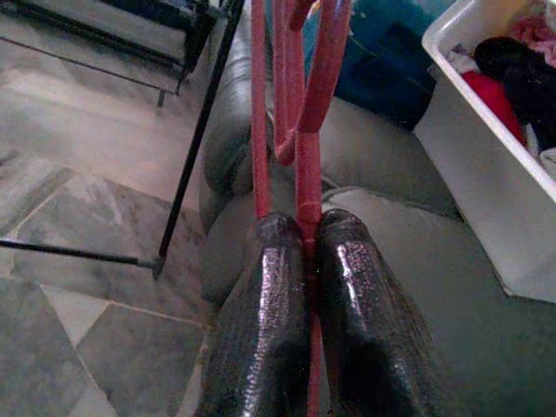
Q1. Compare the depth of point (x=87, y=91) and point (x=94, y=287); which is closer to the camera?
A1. The closer one is point (x=94, y=287).

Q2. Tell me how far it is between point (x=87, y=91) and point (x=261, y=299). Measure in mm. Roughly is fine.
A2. Around 1157 mm.

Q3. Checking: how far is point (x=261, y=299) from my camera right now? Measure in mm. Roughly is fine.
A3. Depth: 62 mm.

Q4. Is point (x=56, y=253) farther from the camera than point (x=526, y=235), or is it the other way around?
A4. That would be point (x=56, y=253).

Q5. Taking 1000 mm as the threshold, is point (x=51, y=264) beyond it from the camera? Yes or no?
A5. No

